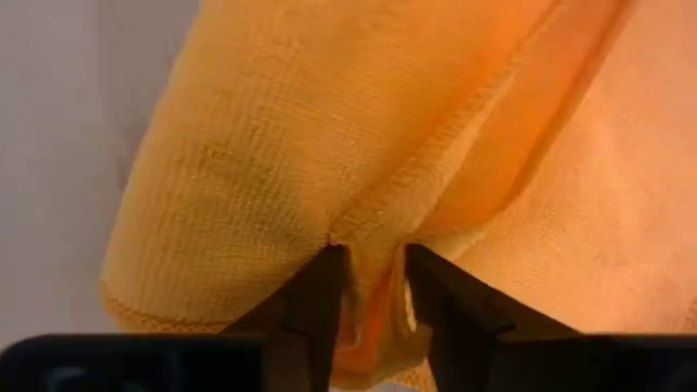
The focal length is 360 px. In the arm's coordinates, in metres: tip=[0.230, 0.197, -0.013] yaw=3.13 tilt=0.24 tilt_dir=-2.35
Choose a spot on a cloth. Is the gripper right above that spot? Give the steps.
Cloth: pixel (370, 256)
Going straight down, the gripper lands at: (378, 254)
Error right in the image ≈ -0.002 m
Error up in the image ≈ 0.000 m
Image right, in the arm's axes = (cos(yaw), sin(yaw)) = (cos(3.13), sin(3.13)) = (-1.000, 0.012)
Image up, in the arm's axes = (-sin(yaw), cos(yaw)) = (-0.012, -1.000)
Move = error right * image right + error up * image up = -0.002 * (-1.000, 0.012) + 0.000 * (-0.012, -1.000) = (0.002, 0.000) m
New position = tip + move = (0.230, 0.197) + (0.002, 0.000) = (0.232, 0.197) m
Distance to move = sqrt(0.002^2 + 0.000^2) = 0.002 m
Lined up (within 0.02 m)? 0.002 < 0.02, so yes
